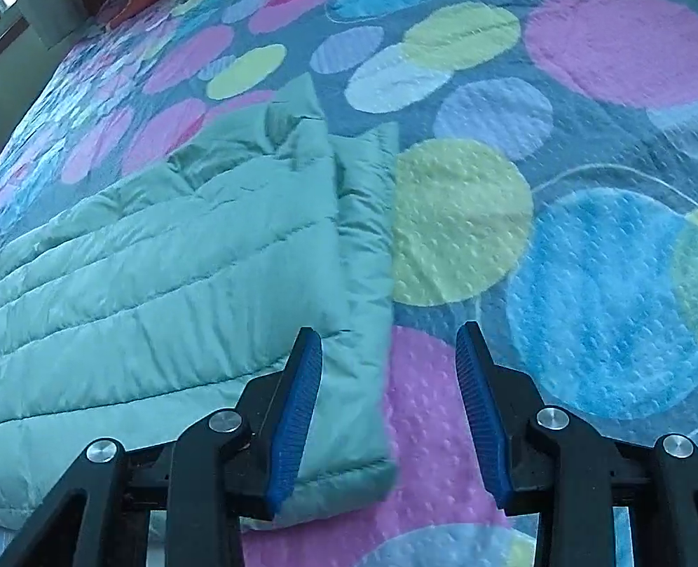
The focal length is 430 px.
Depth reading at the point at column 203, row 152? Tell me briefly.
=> Somewhere near 28.0 cm.
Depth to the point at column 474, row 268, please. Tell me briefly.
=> It's 20.0 cm away.
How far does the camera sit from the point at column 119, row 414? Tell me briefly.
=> 17.1 cm from the camera.
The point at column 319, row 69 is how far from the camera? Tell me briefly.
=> Maybe 35.5 cm.
